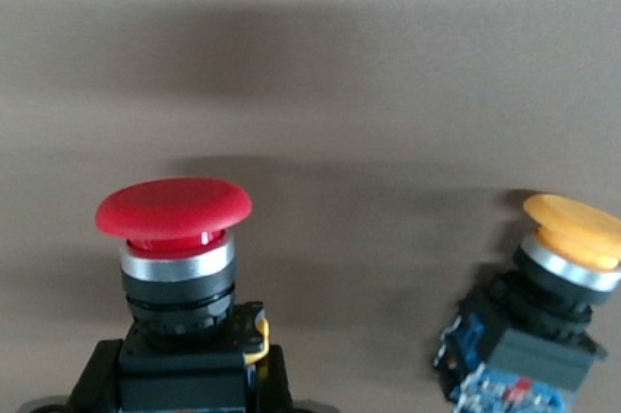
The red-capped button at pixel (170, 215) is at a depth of 14cm.
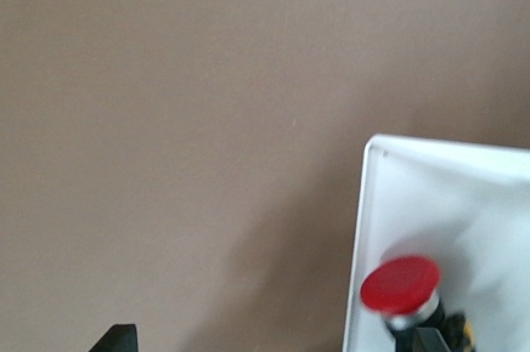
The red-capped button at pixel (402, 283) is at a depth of 22cm.
